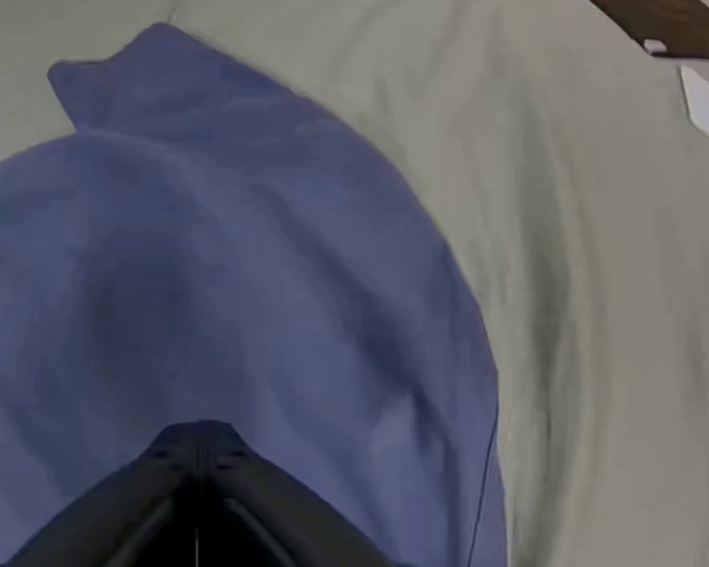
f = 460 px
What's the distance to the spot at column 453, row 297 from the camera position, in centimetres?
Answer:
22 cm.
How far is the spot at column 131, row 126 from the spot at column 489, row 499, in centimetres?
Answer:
29 cm.
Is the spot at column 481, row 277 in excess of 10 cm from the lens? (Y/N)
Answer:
Y.
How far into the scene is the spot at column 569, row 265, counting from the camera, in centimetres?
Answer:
24 cm.
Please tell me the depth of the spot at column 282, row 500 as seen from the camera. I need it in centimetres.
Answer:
8 cm.
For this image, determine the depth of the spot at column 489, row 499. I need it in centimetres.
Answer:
18 cm.
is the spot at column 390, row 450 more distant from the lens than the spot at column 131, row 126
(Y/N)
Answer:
N.
